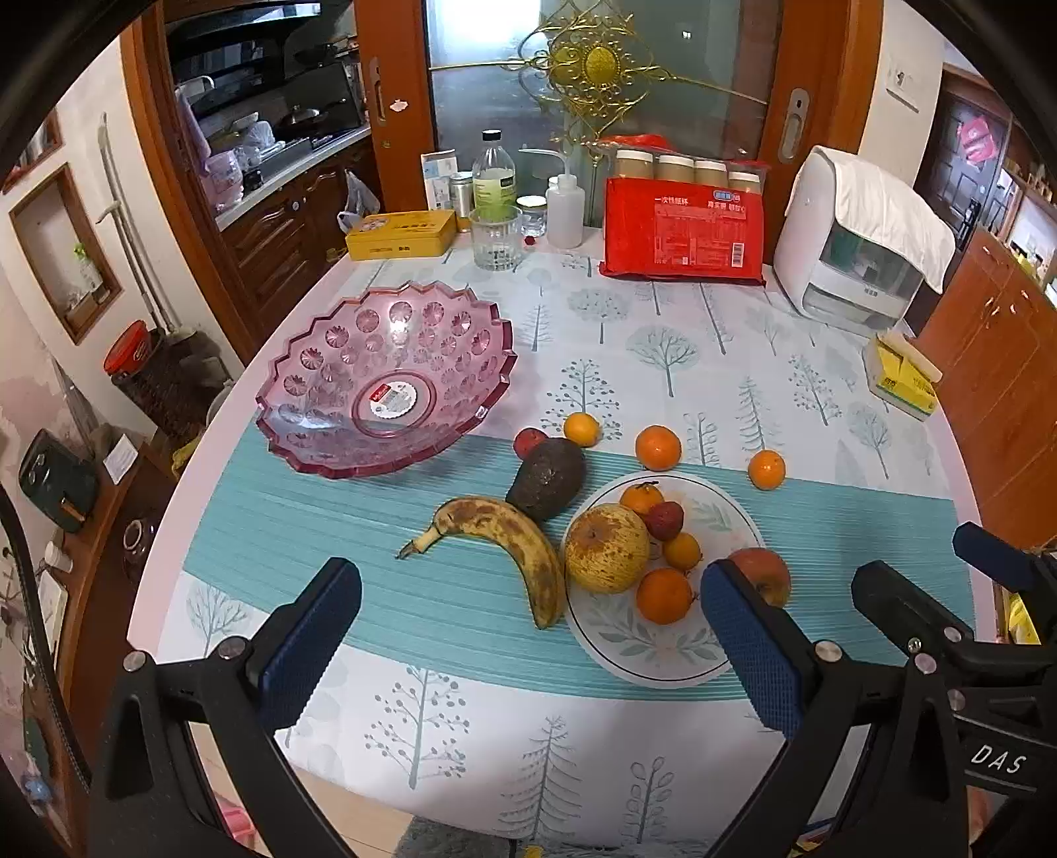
- A horizontal line sweeps up the photo from the bottom edge. Which of the dark avocado seen at (547,477) or the worktop seen at (661,344) does it touch first?
(a) the dark avocado (b) the worktop
- a
- A helper must lay a rope straight from the camera to one object. Which requires the longest rope, the worktop seen at (661,344) or the little red fruit seen at (664,519)?
(a) the little red fruit (b) the worktop
- b
- Would a stick that only spans the distance from the camera to the red packet seen at (684,231) be long enough to touch the spotted yellow pear seen at (606,548) from the camera?
(a) yes (b) no
- a
- In pixel coordinates where y counts downward from the top row, which of the white appliance seen at (853,264) or the browned banana seen at (509,545) has the larger y value?
(a) the browned banana (b) the white appliance
- a
